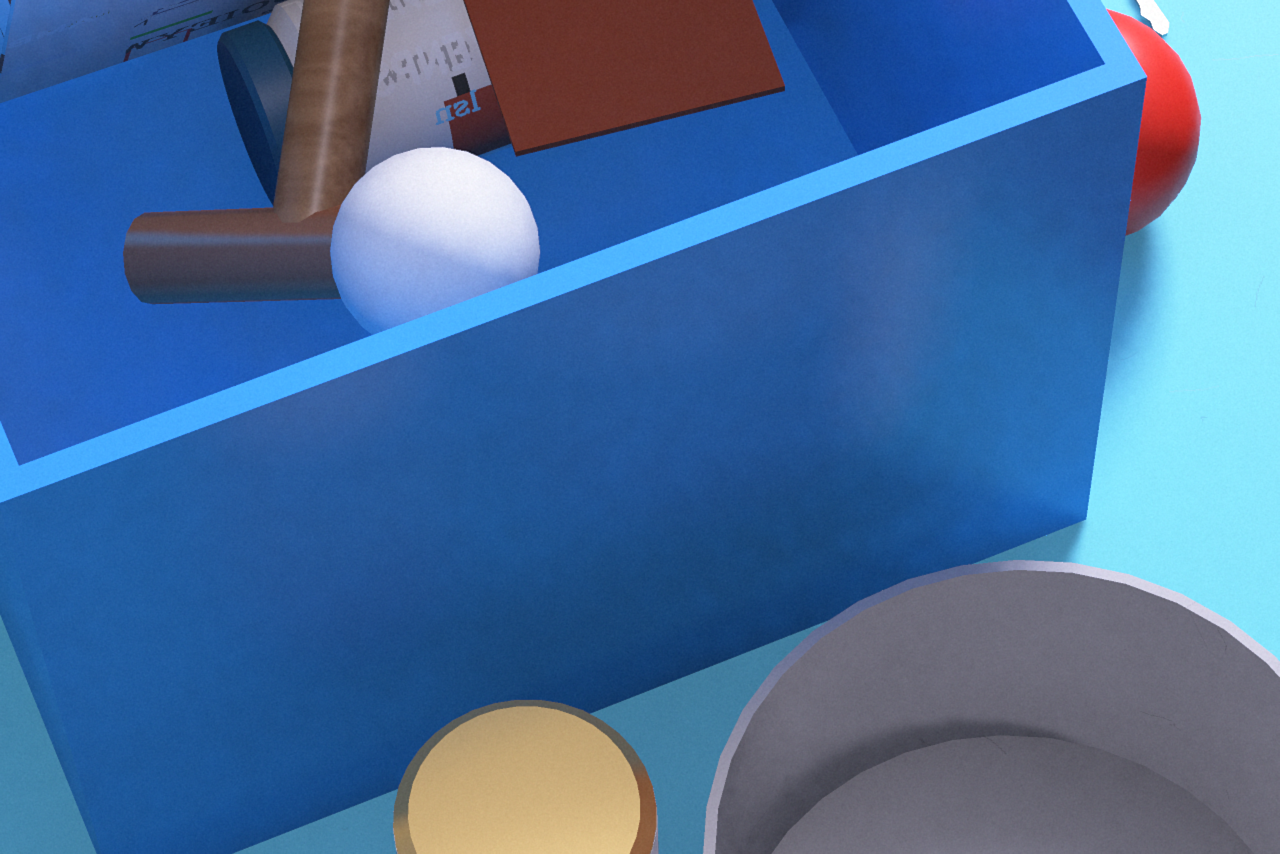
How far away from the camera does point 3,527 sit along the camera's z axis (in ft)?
3.39

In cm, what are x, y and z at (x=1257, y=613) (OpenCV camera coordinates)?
(17.7, 5.3, 124.0)

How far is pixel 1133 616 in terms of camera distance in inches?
45.26

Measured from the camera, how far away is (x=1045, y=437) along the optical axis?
120.5 cm

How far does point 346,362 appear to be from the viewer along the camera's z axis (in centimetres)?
103.1

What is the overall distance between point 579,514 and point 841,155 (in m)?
0.23

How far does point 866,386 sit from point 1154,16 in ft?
0.85

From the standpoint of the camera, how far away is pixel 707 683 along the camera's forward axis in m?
1.23

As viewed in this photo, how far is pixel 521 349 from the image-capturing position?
105.3 centimetres

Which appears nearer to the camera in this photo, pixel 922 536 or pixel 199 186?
pixel 922 536

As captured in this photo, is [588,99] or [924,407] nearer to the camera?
[924,407]

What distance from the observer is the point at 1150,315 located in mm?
1293

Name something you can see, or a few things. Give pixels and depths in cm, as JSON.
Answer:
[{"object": "ball", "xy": [429, 236], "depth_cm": 114.7}]

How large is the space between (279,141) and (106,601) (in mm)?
235

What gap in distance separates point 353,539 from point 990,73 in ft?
0.72

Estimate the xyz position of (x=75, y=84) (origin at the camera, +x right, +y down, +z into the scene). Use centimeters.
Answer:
(-17.5, -10.6, 134.1)

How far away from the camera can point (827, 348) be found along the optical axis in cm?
111.4
